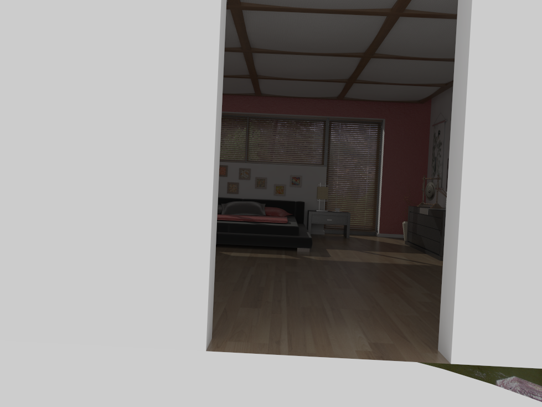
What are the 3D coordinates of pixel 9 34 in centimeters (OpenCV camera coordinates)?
(-127, -82, 239)

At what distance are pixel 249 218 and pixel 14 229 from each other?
4471 millimetres

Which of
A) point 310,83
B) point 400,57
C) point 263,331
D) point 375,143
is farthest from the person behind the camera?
point 375,143

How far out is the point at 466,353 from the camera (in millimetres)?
2393

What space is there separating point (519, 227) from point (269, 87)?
5782 millimetres

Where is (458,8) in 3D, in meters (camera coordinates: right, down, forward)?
(0.97, -1.01, 2.51)

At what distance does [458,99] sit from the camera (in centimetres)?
245

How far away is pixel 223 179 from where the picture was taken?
870 centimetres

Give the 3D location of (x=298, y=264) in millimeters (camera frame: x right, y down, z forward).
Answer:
(295, 650, 5221)

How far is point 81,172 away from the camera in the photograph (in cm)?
240

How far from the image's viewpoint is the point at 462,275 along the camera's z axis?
2379 millimetres

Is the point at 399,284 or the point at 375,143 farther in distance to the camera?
the point at 375,143

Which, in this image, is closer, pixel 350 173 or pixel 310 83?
pixel 310 83

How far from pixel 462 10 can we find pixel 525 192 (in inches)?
37.6

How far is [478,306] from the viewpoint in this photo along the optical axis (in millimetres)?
2383

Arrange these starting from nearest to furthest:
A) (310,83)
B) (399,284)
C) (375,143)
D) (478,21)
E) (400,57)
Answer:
(478,21), (399,284), (400,57), (310,83), (375,143)

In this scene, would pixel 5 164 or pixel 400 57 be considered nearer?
pixel 5 164

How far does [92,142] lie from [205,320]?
103 cm

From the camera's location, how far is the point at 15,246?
7.96 ft

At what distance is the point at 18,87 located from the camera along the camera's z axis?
240cm

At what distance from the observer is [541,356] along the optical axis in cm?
238

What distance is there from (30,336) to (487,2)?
275 cm

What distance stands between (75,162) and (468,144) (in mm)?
1910
